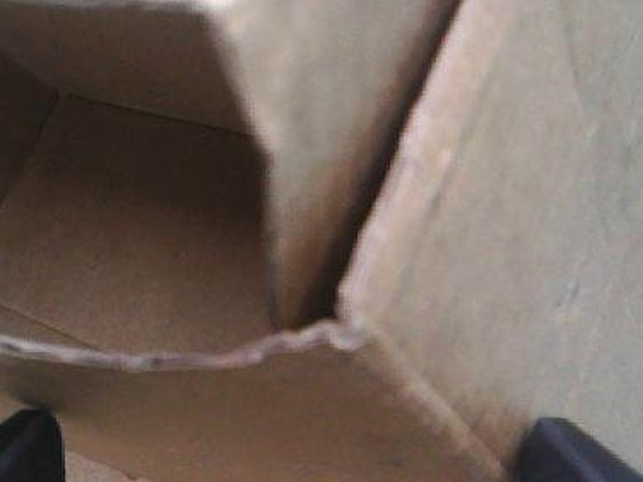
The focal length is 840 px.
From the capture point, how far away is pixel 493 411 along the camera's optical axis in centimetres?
10.7

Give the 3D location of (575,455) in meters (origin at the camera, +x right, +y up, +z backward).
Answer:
(0.031, -0.026, -0.106)

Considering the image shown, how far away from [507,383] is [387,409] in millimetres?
27

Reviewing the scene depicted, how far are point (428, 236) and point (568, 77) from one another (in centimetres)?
3.4

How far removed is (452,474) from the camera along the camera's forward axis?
11.3 centimetres

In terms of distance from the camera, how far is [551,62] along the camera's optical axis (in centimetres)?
9.9

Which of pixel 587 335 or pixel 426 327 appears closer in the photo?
pixel 426 327

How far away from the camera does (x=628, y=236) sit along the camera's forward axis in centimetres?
14.2

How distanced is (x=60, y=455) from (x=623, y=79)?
0.095 m

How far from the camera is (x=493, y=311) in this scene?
100 mm

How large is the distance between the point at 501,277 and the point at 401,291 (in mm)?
25

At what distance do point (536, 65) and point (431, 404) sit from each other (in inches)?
1.53

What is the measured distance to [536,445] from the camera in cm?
11.5

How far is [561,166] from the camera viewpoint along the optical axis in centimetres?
10.9

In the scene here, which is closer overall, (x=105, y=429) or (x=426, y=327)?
(x=426, y=327)

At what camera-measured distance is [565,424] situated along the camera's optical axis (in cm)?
11.7

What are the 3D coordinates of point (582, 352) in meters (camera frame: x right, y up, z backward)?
(0.041, -0.018, -0.136)

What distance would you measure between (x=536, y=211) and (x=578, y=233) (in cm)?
1.8

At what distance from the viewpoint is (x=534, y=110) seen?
0.098m

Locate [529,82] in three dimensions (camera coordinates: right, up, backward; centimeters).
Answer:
(2.3, 1.7, -9.5)
